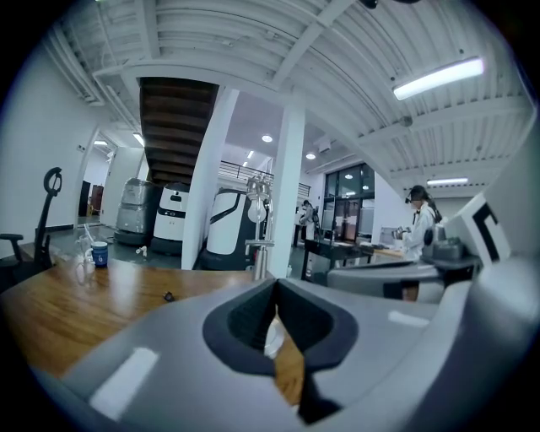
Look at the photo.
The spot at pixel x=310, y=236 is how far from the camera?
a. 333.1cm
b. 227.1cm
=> a
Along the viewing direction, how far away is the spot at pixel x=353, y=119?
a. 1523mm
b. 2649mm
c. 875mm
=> a
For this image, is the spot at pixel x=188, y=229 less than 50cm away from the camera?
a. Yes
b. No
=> b
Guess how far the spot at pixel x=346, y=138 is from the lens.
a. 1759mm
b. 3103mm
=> a
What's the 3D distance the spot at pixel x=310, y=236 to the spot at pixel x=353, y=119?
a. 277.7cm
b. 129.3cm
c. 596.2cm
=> a
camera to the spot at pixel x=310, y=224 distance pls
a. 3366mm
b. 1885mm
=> a
